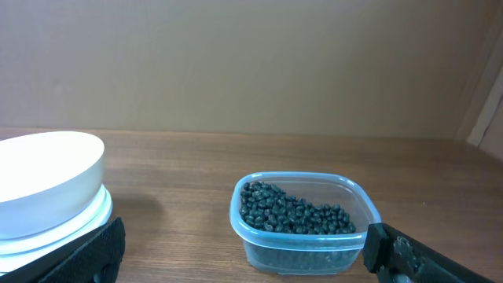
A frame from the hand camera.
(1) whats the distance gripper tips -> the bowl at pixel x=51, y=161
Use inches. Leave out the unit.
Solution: 15.4
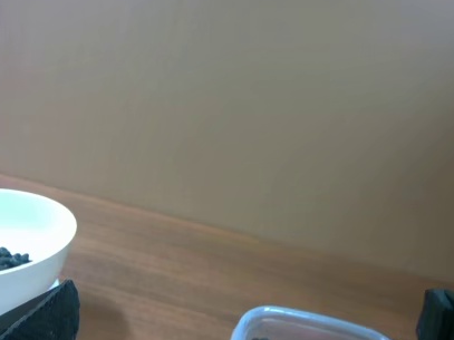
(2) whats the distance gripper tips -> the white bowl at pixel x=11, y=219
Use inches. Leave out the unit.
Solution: 15.6
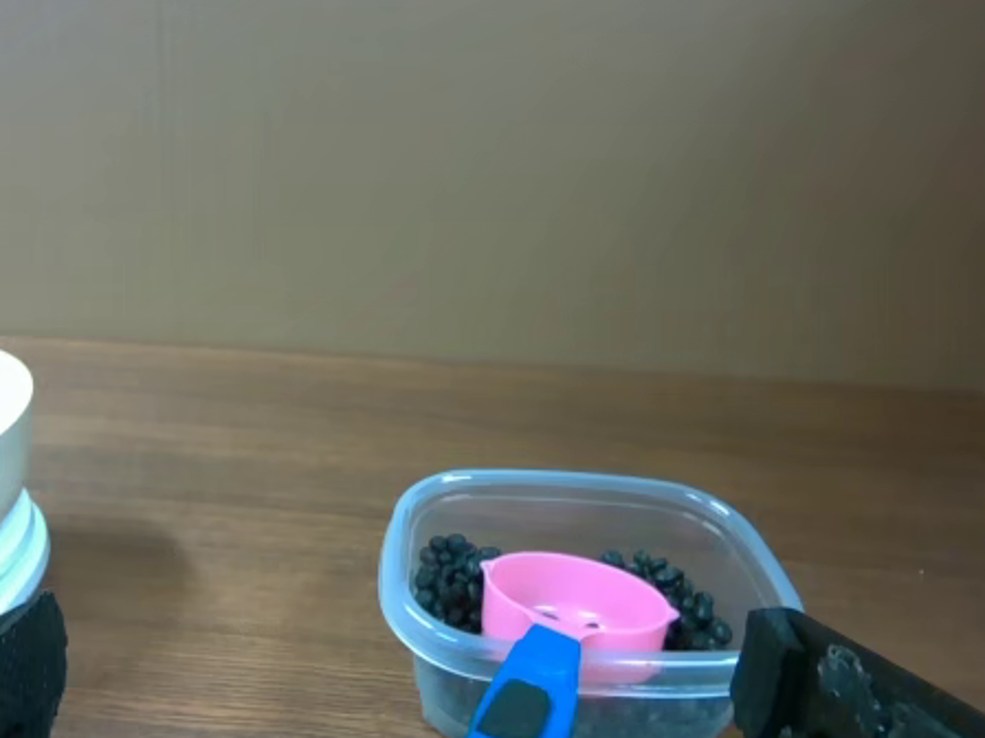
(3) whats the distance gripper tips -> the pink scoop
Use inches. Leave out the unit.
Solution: 9.5
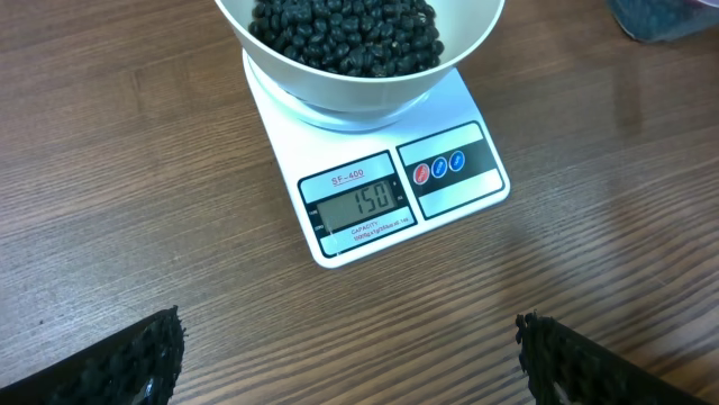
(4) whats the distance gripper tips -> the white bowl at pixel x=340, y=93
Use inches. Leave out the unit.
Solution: 5.1
